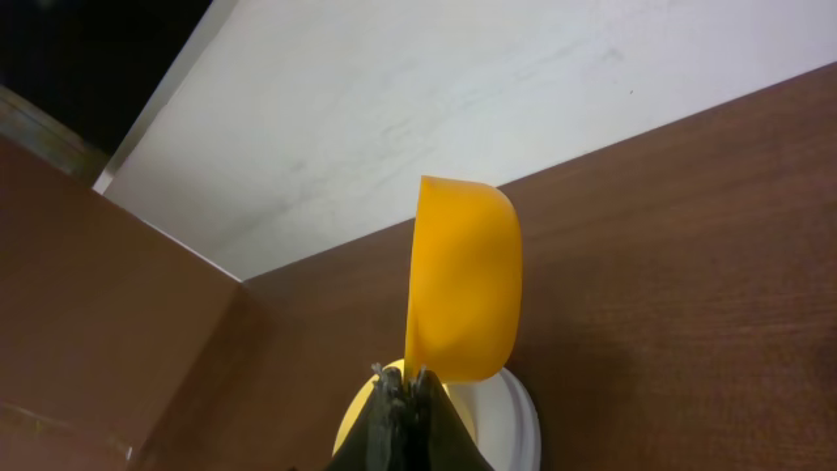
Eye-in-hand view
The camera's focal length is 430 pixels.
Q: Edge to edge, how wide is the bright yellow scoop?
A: about 0.029 metres
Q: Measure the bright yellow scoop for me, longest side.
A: about 0.053 metres
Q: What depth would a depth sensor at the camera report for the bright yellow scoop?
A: about 0.107 metres
